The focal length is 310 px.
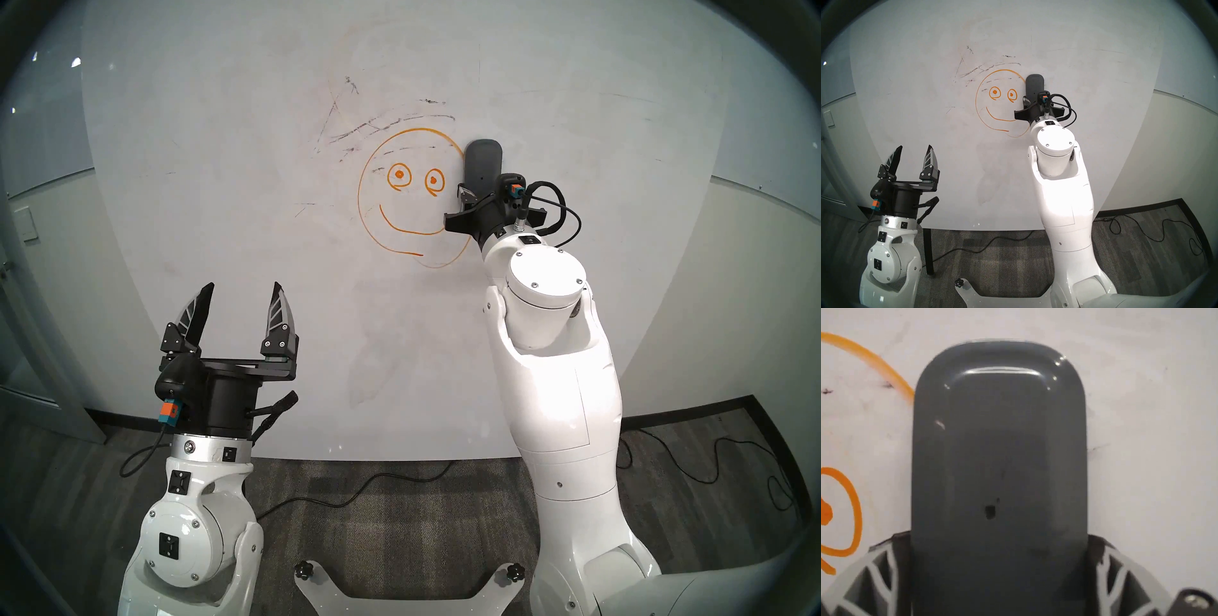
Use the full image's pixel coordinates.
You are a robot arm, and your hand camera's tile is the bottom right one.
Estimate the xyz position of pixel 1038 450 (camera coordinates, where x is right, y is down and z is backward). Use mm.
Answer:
(7, -4, -104)

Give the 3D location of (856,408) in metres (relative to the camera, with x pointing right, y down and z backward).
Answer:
(-0.069, -0.023, -0.123)

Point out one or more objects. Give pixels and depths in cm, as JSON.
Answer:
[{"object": "dark grey eraser", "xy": [997, 501], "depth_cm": 10.2}]

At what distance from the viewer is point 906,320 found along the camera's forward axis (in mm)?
124

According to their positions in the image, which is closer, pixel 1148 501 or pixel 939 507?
pixel 939 507

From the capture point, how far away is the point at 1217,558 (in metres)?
0.125

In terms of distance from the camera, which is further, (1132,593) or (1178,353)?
(1178,353)

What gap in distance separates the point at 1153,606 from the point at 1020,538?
1.74 inches

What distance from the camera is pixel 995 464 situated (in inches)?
4.04

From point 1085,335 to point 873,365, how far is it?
3.56 inches

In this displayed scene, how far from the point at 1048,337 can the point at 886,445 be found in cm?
8.1

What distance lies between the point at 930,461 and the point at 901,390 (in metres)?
0.041

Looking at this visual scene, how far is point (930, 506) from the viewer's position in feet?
0.332

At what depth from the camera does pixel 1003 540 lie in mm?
101

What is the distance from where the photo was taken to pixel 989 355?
0.349ft

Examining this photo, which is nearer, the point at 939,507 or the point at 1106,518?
the point at 939,507

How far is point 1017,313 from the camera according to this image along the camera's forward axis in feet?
0.411

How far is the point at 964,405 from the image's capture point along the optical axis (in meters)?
0.104
